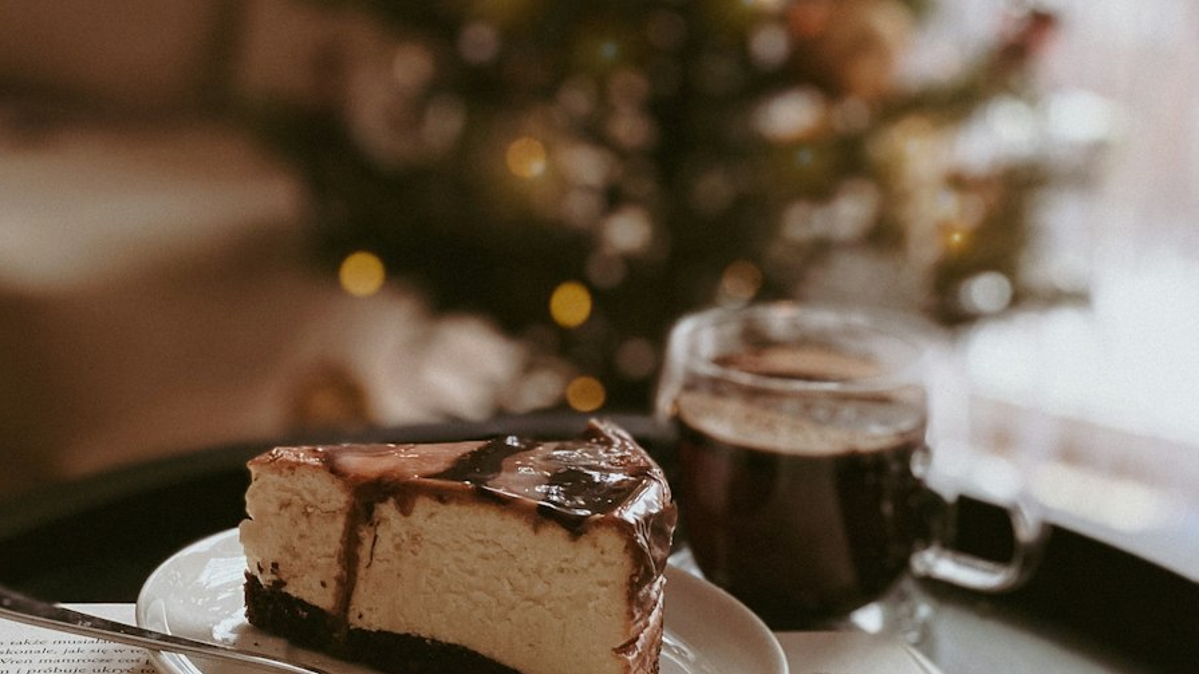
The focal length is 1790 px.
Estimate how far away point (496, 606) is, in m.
0.446
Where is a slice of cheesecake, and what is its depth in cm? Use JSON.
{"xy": [469, 562], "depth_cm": 44.7}
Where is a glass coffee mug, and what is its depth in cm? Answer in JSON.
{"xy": [815, 464], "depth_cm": 50.8}
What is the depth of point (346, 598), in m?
0.457
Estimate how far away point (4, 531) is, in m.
0.573
